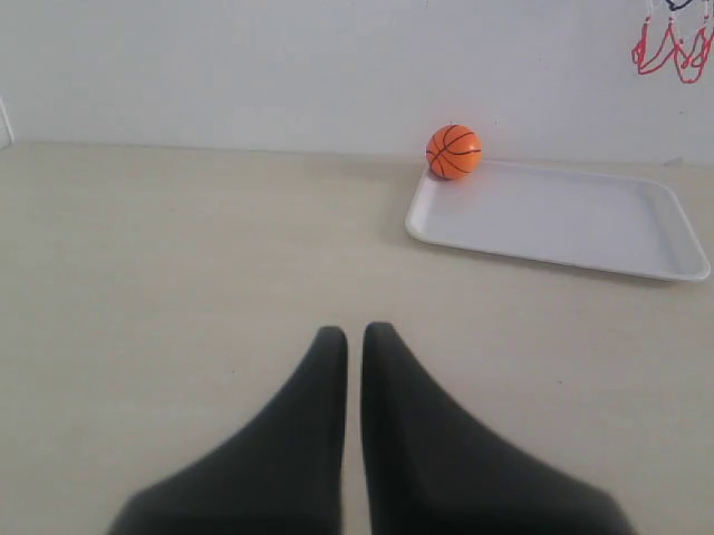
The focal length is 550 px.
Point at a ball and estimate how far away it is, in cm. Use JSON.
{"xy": [454, 152], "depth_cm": 59.6}
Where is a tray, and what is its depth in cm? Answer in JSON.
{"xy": [558, 217], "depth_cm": 55.5}
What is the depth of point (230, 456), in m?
0.067
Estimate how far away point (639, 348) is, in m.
0.401
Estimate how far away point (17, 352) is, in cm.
38.6
